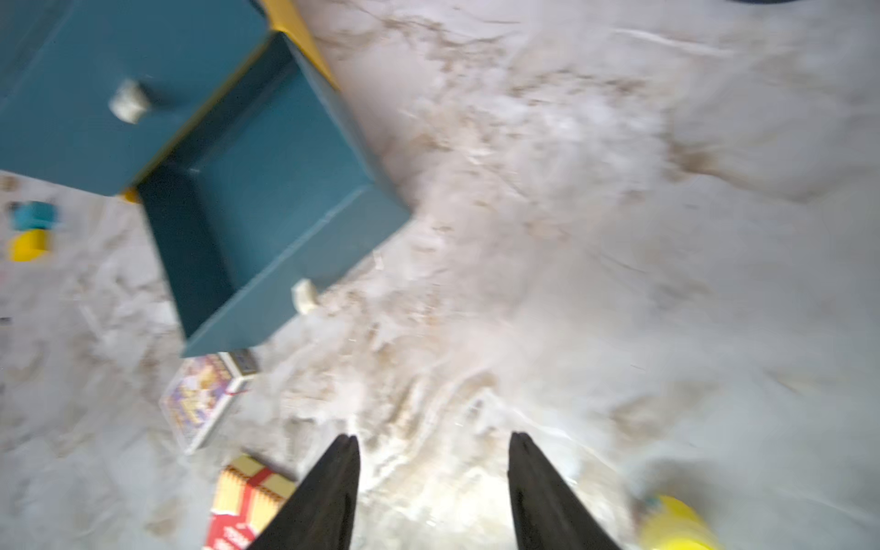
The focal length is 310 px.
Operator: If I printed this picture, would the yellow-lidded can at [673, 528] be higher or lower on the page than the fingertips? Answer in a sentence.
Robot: The yellow-lidded can at [673, 528] is lower in the picture.
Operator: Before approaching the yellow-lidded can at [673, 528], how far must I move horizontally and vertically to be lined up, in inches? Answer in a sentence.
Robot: Relative to where the gripper currently aims, the yellow-lidded can at [673, 528] lies 4.5 inches right and 3.1 inches down.
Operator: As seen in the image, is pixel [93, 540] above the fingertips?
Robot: No.
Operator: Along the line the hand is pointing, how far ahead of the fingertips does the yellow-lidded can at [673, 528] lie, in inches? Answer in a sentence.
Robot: The approach-axis offset between the TCP and the yellow-lidded can at [673, 528] is 0.7 inches.
